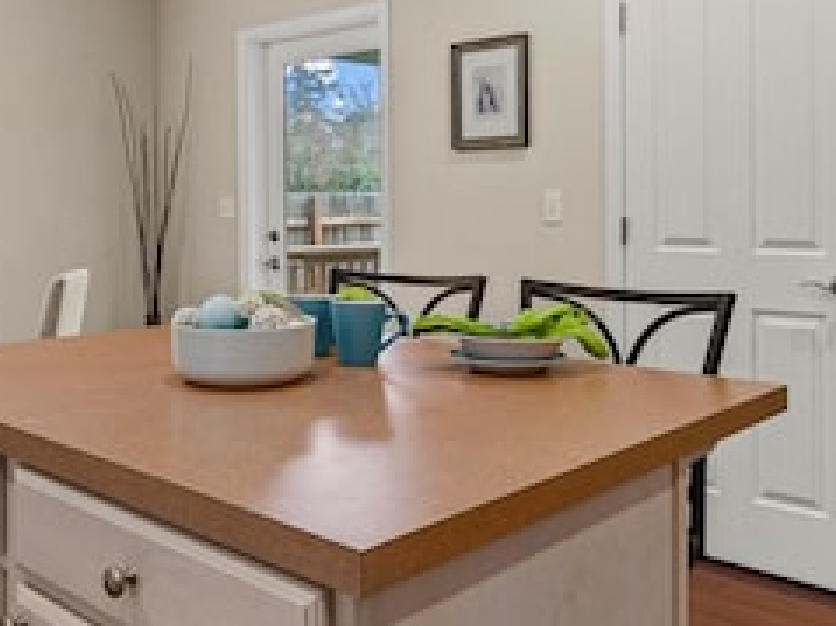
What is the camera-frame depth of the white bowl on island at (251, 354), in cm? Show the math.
Edge pixels: (170, 357), (314, 354)
Real span parallel to the image plane ~ 21.2 cm
Span in pixels = sqrt((314 - 170)**2 + (357 - 354)**2) = 144 px
Focal length ~ 980 px
Depth = focal length * real span / span in pixels = 980 * 21.2 / 144 = 144.3 cm
